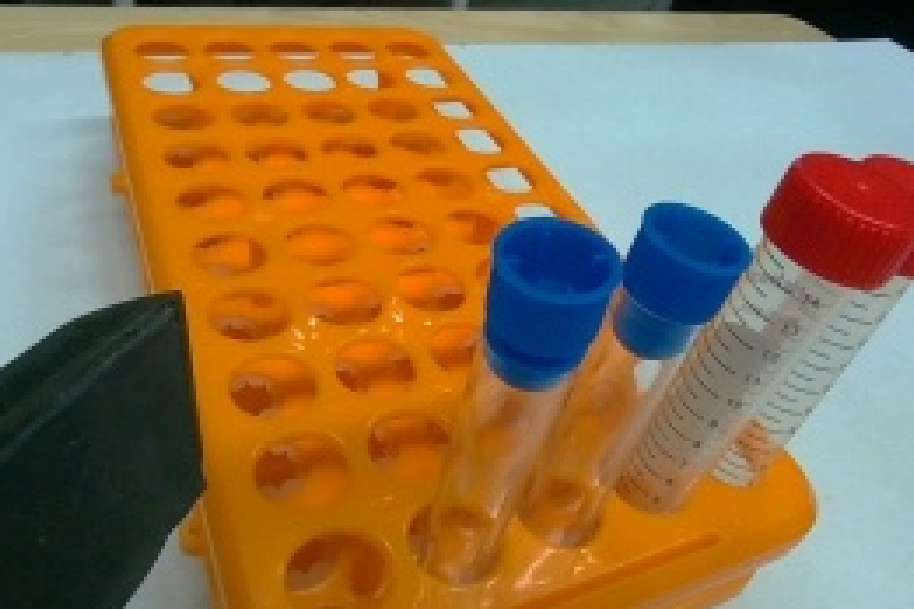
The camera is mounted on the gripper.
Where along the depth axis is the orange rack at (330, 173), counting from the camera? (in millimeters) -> 225 mm
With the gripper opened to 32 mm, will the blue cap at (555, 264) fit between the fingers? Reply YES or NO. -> YES
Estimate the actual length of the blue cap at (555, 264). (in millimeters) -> 23 mm
